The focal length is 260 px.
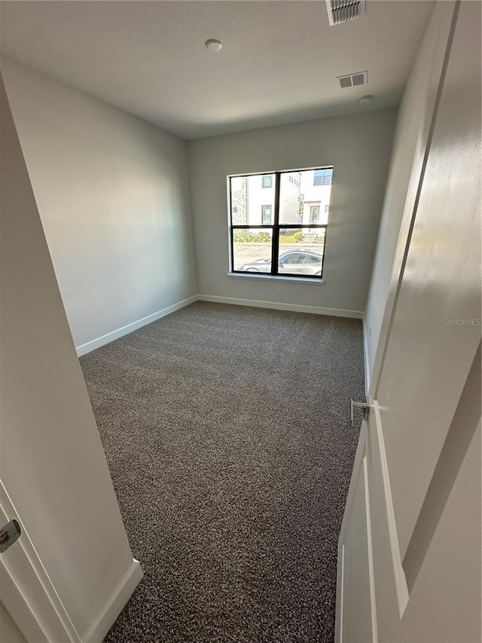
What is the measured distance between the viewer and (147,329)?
12.8 ft

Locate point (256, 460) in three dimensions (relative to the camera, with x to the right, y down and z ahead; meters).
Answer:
(0.10, 0.94, 1.72)

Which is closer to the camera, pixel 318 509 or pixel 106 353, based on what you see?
pixel 318 509

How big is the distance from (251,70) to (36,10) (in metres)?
1.61

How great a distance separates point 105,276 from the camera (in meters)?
3.32

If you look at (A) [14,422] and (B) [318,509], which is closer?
(A) [14,422]

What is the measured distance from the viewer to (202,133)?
3.96 m

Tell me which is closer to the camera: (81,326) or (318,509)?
(318,509)

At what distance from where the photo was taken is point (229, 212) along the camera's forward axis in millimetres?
4496

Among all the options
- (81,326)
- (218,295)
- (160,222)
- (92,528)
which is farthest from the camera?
(218,295)

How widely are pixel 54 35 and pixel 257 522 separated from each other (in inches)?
140

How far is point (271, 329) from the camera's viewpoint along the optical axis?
3.78m

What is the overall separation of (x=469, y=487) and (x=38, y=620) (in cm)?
99

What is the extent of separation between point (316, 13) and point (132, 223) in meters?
2.84

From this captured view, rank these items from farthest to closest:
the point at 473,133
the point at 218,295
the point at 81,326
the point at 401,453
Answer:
the point at 218,295 → the point at 81,326 → the point at 401,453 → the point at 473,133

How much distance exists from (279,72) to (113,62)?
147cm

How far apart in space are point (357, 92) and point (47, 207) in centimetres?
350

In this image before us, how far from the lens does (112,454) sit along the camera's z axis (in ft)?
5.86

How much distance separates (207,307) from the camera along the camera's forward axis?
15.8 feet

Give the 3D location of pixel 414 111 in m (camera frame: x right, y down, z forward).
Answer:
(1.31, -1.58, 1.92)

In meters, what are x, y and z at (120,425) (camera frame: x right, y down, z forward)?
(-0.97, 0.83, 2.04)

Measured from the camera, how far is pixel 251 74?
7.86ft

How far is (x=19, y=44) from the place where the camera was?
200 cm
